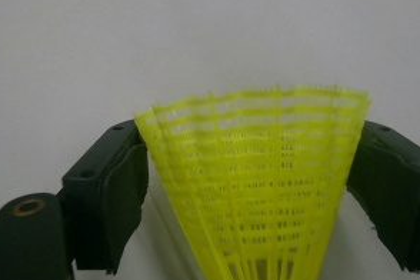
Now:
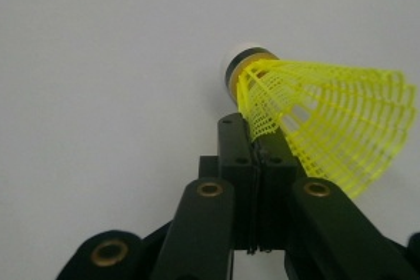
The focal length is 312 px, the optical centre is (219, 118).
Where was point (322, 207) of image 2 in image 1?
on the gripper
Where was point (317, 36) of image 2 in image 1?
[355, 13]
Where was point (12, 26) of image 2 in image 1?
out of view
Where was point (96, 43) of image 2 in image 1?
[85, 20]
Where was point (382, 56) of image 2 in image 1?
out of view
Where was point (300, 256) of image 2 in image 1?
on the gripper
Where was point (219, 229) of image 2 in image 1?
on the gripper
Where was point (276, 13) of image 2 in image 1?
out of view
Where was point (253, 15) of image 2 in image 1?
out of view
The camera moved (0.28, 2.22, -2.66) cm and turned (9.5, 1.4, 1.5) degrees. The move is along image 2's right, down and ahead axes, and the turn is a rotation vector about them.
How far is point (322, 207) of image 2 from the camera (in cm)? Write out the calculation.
In image 1: it moves with the camera, so can't triangulate
Depth ≈ 6.5 cm
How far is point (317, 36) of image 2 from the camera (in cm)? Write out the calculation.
In image 1: (355, 13)
Lens distortion: small
Corrected for the turn = (355, 13) rotated by (-9.5, -1.4, -1.5) degrees = (339, 66)
Parallax in y = 66 - 36 = 30 px
Pixels from centre = 66 - 118 = -52 px
Depth = (focal length · move down - pixels from centre · move ahead) / parallax = (312 · 2.22 - (-52) · (-2.66)) / 30 = (692.64 - 138.32) / 30 = 554.32 / 30 = 18.5 cm
